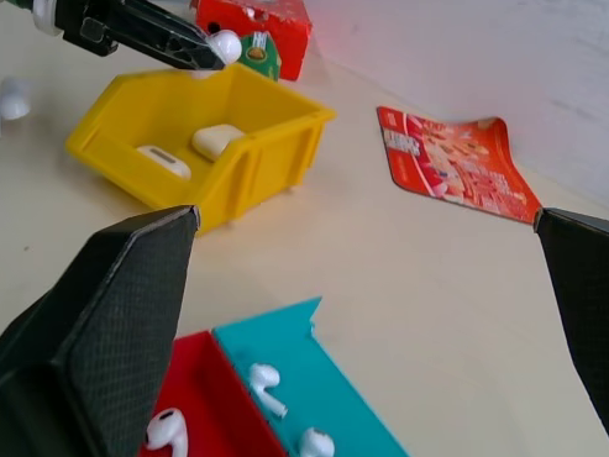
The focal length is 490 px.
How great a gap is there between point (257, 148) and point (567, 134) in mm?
537

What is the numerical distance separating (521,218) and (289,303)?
0.356 metres

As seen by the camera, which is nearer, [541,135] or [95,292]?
[95,292]

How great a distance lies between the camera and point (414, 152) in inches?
24.82

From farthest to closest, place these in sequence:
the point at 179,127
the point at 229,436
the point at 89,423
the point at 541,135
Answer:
the point at 541,135
the point at 179,127
the point at 229,436
the point at 89,423

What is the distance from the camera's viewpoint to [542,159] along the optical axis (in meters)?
0.709

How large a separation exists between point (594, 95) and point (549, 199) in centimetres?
16.4

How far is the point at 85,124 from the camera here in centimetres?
35.9

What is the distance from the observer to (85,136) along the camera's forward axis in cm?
35.8

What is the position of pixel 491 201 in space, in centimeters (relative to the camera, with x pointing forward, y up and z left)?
(57.2, 3.2, -22.5)

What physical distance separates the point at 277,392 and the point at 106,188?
0.729 ft

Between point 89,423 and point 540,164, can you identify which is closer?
point 89,423

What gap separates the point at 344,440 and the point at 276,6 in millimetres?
634

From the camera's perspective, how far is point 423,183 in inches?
22.17

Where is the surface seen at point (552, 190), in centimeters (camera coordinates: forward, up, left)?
(67.0, 5.4, -35.4)

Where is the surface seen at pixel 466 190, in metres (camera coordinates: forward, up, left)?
(0.580, 0.046, -0.197)

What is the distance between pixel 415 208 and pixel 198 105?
242mm

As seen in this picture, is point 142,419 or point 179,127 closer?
point 142,419

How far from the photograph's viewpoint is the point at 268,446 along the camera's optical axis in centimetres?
21.7

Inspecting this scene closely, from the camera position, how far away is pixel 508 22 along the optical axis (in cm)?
68.5

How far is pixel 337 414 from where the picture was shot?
0.855ft

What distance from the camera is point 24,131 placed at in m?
0.426

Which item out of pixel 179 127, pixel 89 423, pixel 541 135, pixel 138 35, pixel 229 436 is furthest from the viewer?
pixel 541 135
